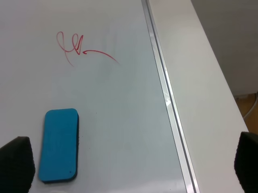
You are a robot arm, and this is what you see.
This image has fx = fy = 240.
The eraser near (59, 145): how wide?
5.7 centimeters

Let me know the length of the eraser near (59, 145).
12.5 centimeters

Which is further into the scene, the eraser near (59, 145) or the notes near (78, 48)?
the notes

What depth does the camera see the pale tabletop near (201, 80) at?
48.4 centimeters

